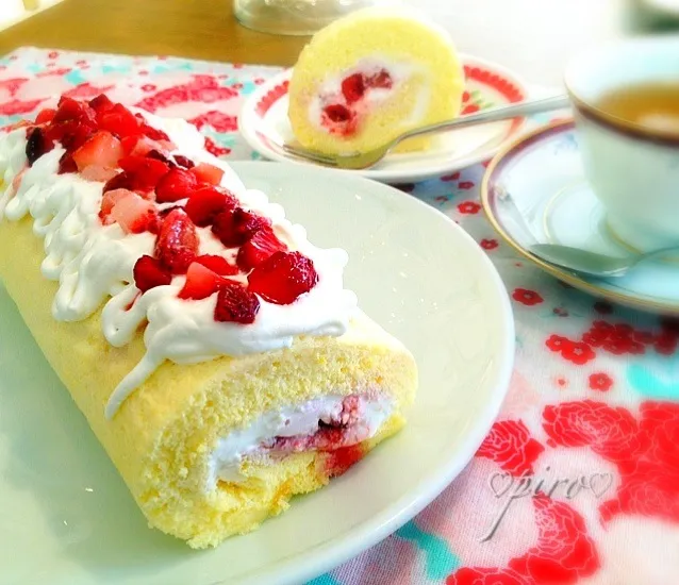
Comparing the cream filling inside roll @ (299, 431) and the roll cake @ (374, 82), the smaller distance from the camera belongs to the cream filling inside roll.
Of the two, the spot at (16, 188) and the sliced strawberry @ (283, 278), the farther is the spot at (16, 188).
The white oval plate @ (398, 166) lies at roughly 20 inches from the camera.
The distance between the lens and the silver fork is 20 inches.
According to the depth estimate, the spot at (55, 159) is 17 inches from the camera.
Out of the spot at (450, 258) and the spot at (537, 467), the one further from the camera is the spot at (450, 258).
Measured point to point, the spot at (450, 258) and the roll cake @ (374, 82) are 5 inches apart.
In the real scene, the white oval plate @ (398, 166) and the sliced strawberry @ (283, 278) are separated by 7 inches, point to point.
